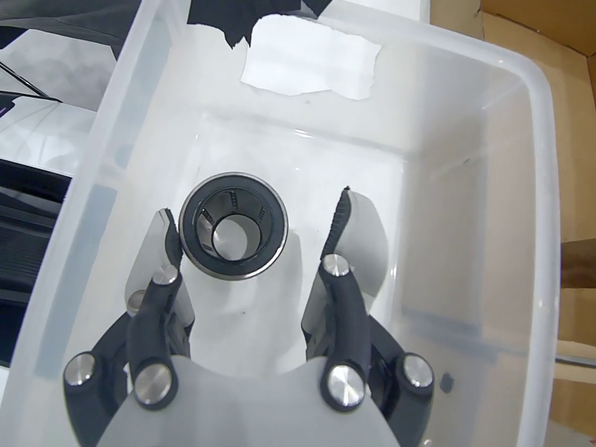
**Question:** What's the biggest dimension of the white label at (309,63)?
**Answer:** Approximately 2.8 inches

